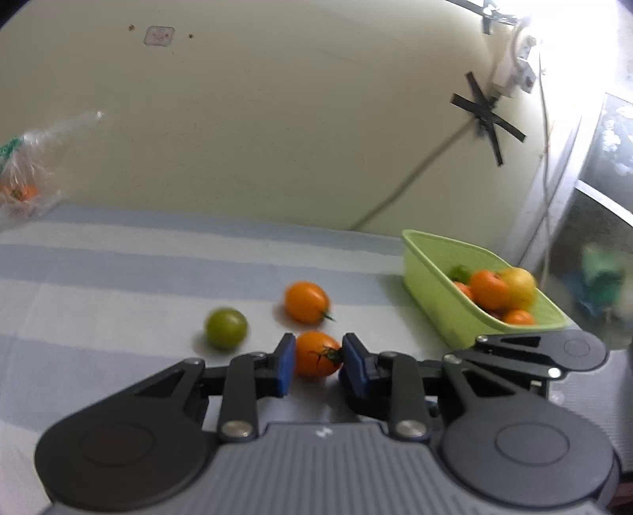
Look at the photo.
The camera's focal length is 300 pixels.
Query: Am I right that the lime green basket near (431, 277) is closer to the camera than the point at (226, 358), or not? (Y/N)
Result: N
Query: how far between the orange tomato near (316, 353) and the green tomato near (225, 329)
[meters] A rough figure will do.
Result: 0.05
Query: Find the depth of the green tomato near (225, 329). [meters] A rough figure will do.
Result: 0.16
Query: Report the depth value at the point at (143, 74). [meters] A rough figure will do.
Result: 0.23
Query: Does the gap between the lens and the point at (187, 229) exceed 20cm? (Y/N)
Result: Y
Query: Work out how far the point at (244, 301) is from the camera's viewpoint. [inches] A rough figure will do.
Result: 9
